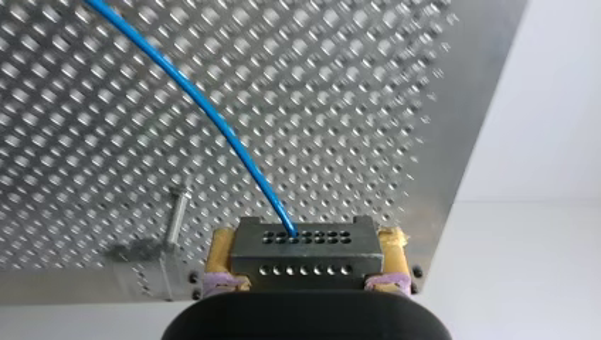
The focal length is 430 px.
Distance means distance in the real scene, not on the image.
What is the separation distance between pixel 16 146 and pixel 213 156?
0.143m

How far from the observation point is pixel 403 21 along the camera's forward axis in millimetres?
275

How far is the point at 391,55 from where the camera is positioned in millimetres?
289

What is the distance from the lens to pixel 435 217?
389 millimetres

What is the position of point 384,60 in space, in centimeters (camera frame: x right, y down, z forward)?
(5.6, -8.3, 29.1)

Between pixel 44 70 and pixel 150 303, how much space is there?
272 mm

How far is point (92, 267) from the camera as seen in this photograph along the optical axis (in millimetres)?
403

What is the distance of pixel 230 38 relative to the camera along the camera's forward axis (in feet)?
0.907

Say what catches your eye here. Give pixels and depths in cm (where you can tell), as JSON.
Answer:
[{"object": "short metal post", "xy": [176, 213], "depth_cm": 36.2}, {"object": "connector", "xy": [305, 258]}]

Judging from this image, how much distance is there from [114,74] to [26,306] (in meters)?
0.301

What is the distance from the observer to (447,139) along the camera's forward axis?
0.335m

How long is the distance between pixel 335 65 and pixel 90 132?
18.4cm

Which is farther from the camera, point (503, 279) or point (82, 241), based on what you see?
point (503, 279)

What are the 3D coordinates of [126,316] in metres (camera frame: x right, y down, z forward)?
(-0.185, 0.142, 0.453)

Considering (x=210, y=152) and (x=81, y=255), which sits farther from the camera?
(x=81, y=255)

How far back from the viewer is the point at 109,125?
12.22 inches

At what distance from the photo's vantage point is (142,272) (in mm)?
413

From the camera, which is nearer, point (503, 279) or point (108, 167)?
point (108, 167)
